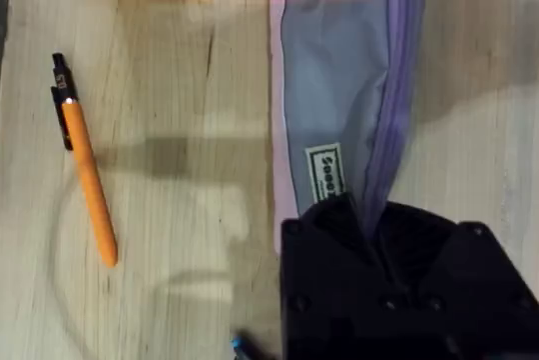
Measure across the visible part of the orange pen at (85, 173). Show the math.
True size: about 14.6 cm
Endpoints: (53, 54), (110, 266)
Size in the image = sqrt((110 - 53)^2 + (266 - 54)^2) = 220 px
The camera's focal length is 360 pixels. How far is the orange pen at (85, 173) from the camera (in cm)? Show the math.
Depth = focal length * true size / size in the image = 360 * 14.6 / 220 = 23.9 cm
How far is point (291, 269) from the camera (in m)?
0.139
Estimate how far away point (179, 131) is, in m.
0.256
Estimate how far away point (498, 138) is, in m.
0.278
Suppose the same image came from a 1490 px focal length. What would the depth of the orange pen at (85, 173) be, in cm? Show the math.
Depth = focal length * true size / size in the image = 1490 * 14.6 / 220 = 98.9 cm
